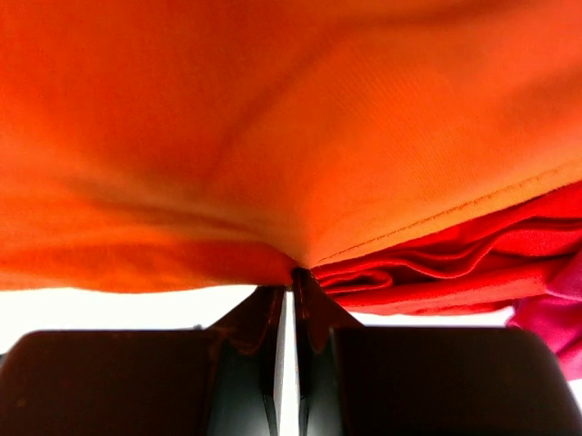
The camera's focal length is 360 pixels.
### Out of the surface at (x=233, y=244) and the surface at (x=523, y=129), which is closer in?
The surface at (x=523, y=129).

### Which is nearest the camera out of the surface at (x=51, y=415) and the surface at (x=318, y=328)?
The surface at (x=51, y=415).

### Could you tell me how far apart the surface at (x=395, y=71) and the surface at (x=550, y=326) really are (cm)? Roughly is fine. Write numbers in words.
Twenty centimetres.

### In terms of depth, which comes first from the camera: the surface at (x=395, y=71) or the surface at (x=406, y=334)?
The surface at (x=406, y=334).

